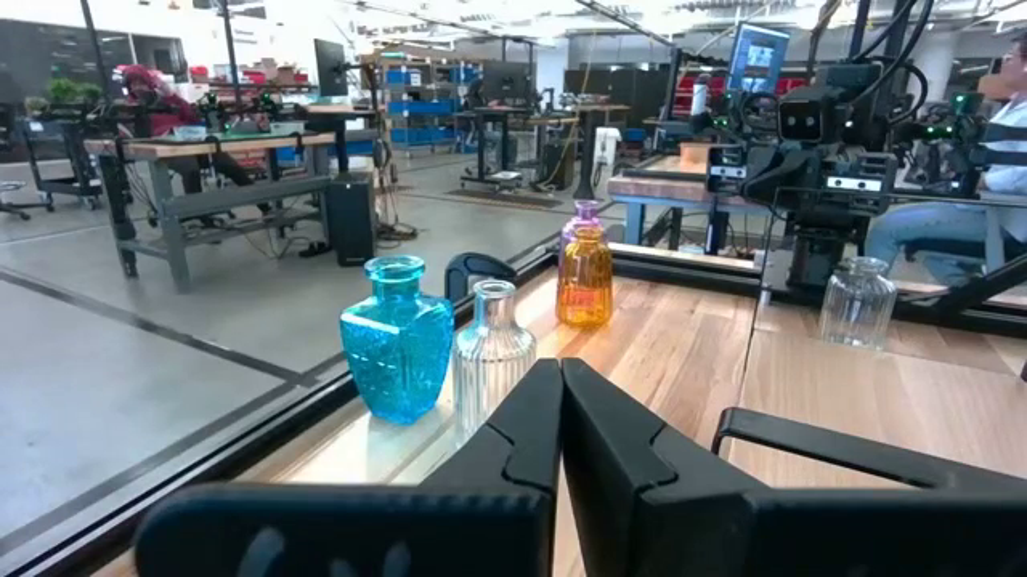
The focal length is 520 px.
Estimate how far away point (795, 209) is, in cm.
52.2
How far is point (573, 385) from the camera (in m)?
0.09
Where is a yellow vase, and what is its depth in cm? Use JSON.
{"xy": [586, 270], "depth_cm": 58.7}
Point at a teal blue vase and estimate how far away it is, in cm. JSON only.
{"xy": [397, 326], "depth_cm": 38.3}
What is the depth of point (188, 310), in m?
3.04
